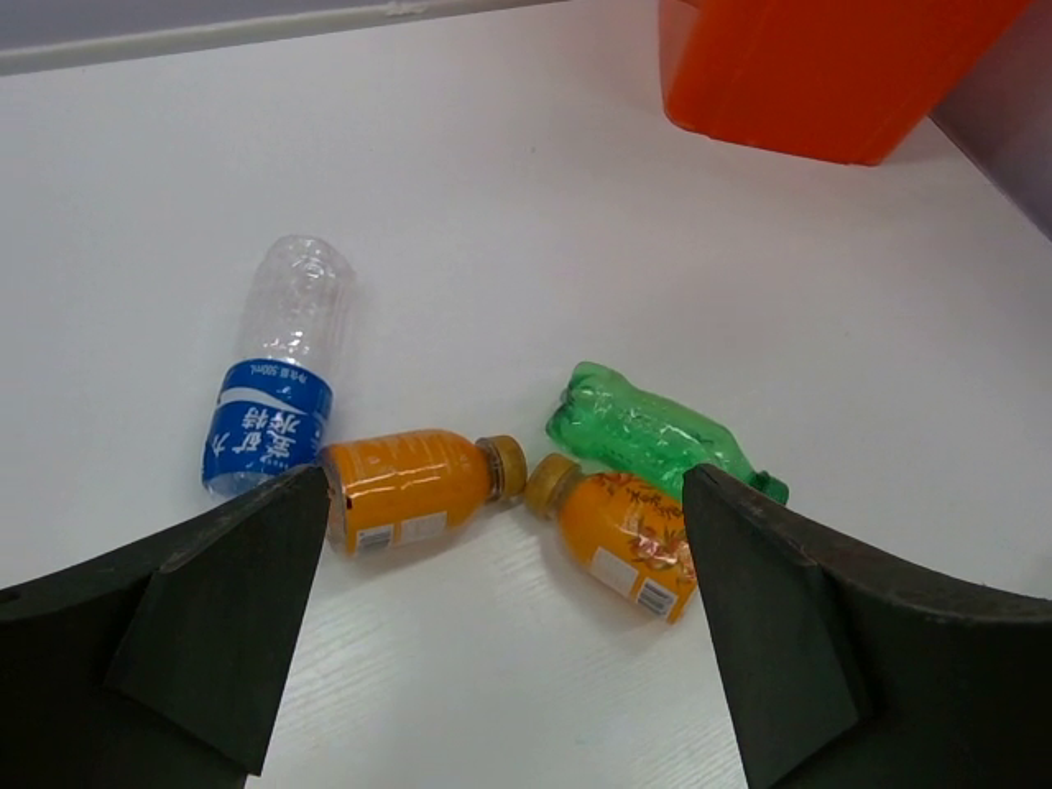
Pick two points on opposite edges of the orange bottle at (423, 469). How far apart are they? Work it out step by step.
Real size ≈ 5.9 cm
Endpoints: (417, 430), (433, 536)
Size in pixels = √((433 − 417)² + (536 − 430)²) = 107 px
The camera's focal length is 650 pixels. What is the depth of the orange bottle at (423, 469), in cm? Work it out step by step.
Distance from the camera = focal length × real size ÷ size in pixels = 650 × 5.9 ÷ 107 = 35.8 cm
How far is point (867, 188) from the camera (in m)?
0.615
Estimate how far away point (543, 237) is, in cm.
51.9
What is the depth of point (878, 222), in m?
0.596
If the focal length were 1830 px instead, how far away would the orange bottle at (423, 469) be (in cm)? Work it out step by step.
Distance from the camera = focal length × real size ÷ size in pixels = 1830 × 5.9 ÷ 107 = 100.9 cm
